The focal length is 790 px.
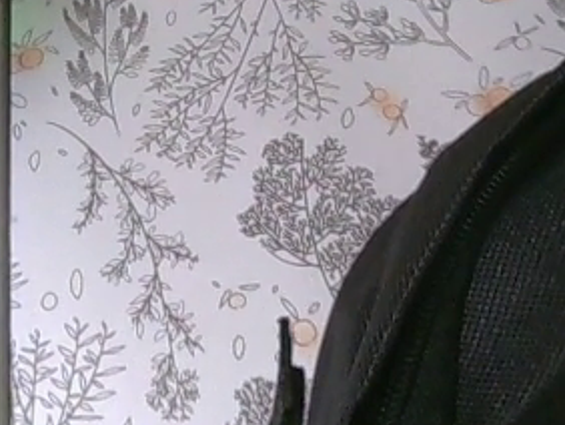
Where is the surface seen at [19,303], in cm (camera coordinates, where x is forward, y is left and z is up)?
(27.8, 9.4, -3.3)

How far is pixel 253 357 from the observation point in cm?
26.6

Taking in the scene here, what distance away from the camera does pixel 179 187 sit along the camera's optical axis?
29.6 centimetres

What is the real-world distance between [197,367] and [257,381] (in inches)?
0.83

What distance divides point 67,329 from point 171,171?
7.1 cm

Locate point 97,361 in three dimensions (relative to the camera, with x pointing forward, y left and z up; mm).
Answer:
(268, 64, -51)

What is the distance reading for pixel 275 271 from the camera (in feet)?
0.919

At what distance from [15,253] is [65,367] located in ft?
0.162

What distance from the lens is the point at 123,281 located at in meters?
0.280

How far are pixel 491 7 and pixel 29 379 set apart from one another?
23.5 centimetres

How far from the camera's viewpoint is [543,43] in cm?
32.0

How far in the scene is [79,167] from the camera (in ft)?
0.991

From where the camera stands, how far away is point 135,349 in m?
0.269

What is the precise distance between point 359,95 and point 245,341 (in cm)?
11.0

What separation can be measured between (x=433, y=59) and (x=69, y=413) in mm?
194

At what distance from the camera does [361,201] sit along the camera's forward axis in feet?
0.956

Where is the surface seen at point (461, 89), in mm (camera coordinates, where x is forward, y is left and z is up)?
(312, -71, 49)

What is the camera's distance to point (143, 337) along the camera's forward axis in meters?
0.271
